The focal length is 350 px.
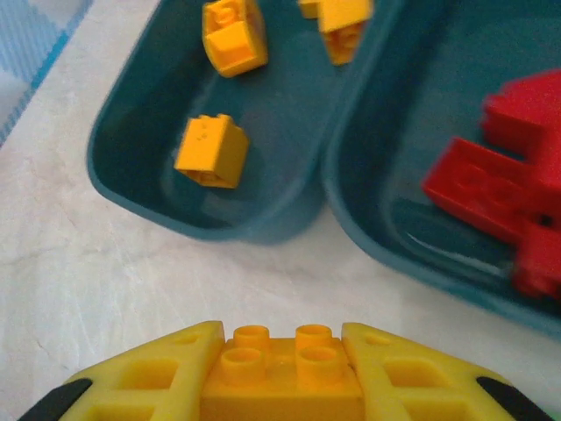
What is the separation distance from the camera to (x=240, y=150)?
0.25 metres

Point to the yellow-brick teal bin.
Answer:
[289, 123]

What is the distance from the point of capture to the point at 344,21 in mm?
214

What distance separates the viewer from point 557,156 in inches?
4.90

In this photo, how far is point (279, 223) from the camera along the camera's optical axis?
177 millimetres

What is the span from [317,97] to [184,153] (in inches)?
3.99

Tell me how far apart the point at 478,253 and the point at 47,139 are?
1.359 ft

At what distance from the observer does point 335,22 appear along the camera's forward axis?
0.22m

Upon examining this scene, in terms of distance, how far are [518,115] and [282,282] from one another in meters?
0.15

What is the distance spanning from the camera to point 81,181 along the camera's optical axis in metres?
0.33

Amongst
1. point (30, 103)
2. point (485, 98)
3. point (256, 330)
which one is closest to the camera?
point (256, 330)

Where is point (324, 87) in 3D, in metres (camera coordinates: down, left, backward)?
(-0.089, -0.034, -0.245)

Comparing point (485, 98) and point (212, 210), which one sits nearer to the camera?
point (485, 98)

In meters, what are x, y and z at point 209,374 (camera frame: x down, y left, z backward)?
(0.032, 0.013, -0.067)

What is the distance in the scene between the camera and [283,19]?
0.28 meters

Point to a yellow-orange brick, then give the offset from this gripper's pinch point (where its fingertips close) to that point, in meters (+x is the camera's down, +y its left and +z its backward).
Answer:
[280,386], offset (-0.003, 0.001, 0.030)

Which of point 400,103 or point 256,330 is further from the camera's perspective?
point 400,103

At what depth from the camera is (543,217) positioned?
0.14 meters
